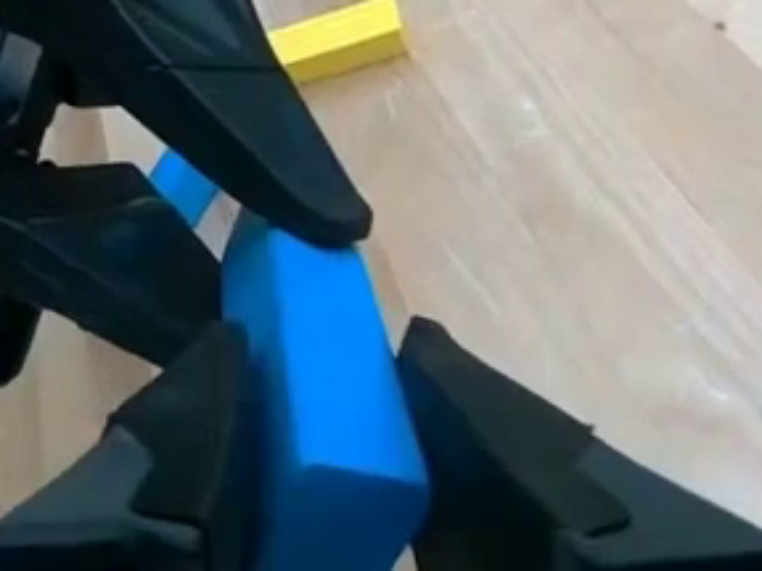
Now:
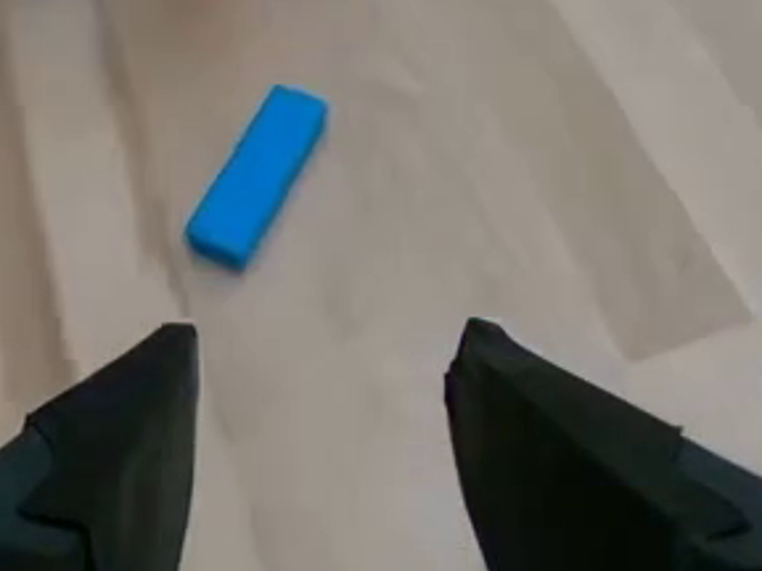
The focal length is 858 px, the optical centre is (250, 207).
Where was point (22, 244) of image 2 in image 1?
out of view
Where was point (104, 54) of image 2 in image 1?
hidden
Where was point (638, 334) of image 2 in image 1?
out of view
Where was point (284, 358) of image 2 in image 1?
out of view
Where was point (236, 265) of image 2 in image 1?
out of view
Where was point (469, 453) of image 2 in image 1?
on the gripper
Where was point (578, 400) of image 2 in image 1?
on the gripper
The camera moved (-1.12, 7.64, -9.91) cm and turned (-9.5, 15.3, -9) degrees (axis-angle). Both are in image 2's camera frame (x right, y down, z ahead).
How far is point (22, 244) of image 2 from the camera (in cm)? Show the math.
Match in image 1: out of view, so can't triangulate
Depth ~ 34.0 cm
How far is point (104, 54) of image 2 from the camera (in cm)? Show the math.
Match in image 1: hidden, so can't triangulate
Depth ~ 38.4 cm
